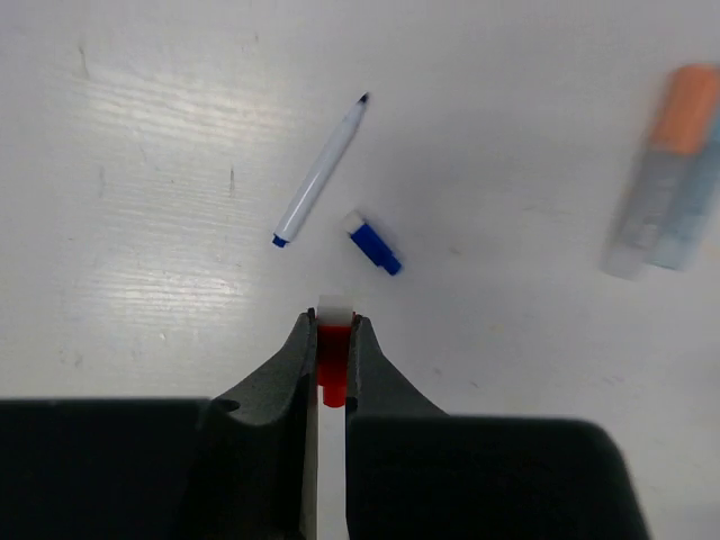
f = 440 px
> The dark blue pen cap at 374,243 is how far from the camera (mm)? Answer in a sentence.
That's 234 millimetres.
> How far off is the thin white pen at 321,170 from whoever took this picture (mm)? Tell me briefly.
Approximately 230 millimetres.
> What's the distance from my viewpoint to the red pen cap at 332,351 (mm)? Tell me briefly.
109 millimetres or so.
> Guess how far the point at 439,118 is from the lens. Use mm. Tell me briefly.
231 millimetres, roughly.
